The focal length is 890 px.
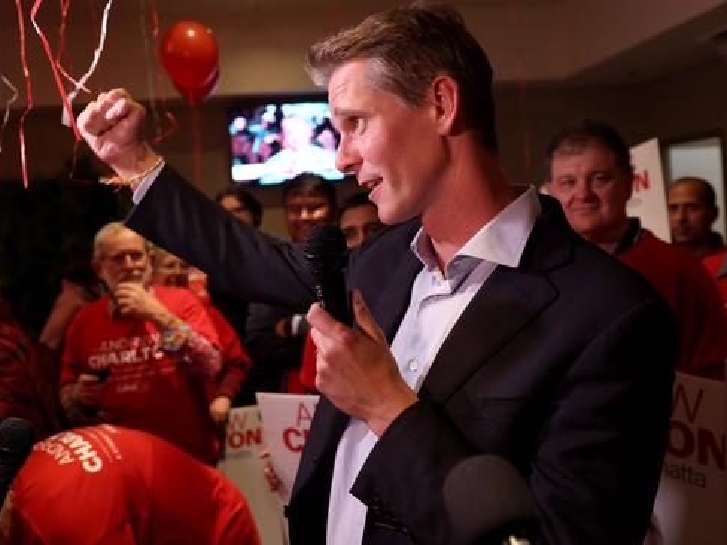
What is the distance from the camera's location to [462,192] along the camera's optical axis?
1219 mm

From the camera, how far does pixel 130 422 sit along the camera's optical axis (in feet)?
10.5

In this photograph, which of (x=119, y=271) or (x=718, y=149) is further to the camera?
(x=718, y=149)

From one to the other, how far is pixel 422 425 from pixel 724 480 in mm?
1350

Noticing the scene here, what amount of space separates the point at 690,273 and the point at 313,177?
5.67ft

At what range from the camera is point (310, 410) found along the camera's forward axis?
8.43 feet

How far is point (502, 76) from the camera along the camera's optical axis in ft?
26.9

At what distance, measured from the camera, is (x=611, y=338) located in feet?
3.48

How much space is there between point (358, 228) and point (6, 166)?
6306 millimetres

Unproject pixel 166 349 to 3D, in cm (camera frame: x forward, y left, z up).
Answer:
(318, 70, -27)

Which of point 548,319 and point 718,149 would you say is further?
point 718,149

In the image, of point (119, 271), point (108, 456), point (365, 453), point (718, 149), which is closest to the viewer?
point (365, 453)

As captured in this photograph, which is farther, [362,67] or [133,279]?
[133,279]

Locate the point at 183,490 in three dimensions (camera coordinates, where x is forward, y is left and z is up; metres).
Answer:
(2.19, 0.44, -0.54)

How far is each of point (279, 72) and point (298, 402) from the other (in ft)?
18.8

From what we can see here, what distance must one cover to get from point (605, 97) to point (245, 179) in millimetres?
3854

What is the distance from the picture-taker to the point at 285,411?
8.60ft

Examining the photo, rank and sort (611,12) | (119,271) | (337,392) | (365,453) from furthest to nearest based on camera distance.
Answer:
(611,12) → (119,271) → (365,453) → (337,392)

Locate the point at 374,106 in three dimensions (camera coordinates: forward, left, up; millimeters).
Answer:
(1156, -14, 215)

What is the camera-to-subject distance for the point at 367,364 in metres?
1.01

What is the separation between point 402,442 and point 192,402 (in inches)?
95.3

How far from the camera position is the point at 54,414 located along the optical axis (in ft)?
12.0

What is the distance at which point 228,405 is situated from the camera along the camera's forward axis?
3.44m
